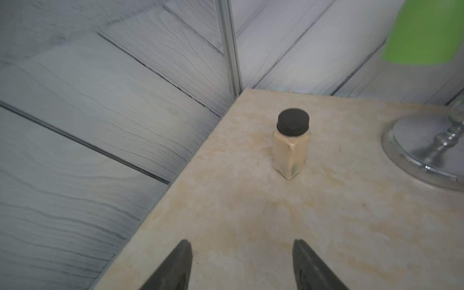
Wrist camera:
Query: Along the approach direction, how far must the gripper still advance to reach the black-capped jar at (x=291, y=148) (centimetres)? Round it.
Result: 13 centimetres
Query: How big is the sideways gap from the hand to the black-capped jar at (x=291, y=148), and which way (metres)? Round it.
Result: 0.07 metres to the right
